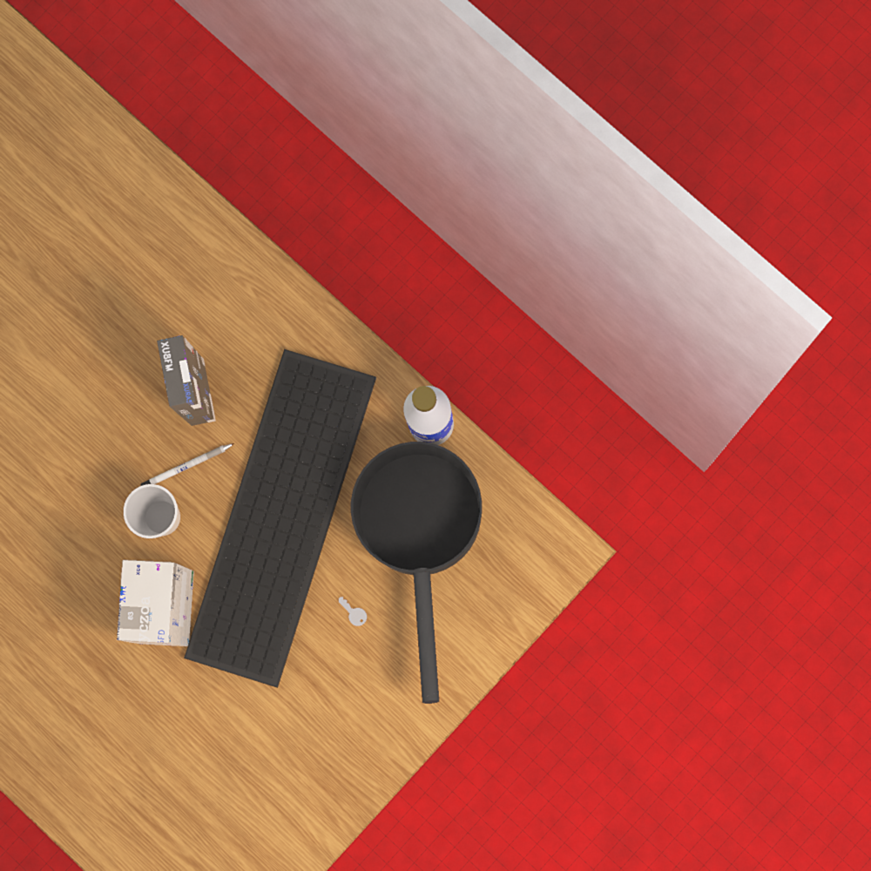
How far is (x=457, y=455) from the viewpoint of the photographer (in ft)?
8.862

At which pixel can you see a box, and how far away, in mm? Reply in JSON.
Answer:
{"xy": [155, 603], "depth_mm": 2527}

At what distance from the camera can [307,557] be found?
8.772 ft

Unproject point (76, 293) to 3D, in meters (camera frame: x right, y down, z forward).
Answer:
(-0.490, -0.193, 2.750)

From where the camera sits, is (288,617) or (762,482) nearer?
(288,617)

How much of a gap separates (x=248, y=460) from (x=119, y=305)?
0.922ft

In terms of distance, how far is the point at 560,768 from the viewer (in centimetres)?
334.5

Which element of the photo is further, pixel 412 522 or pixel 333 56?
pixel 333 56

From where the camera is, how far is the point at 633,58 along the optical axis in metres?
3.502

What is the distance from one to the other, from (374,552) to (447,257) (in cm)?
91.5

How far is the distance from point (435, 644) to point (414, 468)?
260 millimetres

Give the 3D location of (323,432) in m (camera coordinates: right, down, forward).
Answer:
(-0.149, -0.004, 2.695)

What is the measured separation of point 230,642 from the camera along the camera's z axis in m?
2.662

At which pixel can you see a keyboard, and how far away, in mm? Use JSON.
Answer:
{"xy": [280, 518], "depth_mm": 2682}

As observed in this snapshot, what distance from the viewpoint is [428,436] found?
261.0 centimetres

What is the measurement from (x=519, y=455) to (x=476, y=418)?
98 mm

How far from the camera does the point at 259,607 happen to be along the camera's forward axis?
2667mm

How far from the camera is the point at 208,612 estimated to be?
8.756ft
